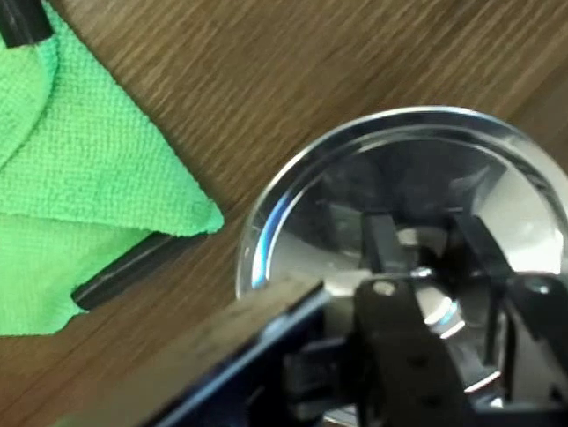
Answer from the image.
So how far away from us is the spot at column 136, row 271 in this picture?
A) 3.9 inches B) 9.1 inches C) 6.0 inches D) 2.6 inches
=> B
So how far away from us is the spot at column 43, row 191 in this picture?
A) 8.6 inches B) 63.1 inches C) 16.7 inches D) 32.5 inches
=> A
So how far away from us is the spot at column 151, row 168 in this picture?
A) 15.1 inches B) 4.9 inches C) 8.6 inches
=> C
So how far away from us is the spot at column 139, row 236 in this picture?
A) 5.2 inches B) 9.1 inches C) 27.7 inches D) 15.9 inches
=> B
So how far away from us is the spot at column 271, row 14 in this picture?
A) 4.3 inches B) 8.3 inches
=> B
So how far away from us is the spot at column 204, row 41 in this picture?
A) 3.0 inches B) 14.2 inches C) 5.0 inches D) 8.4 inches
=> D
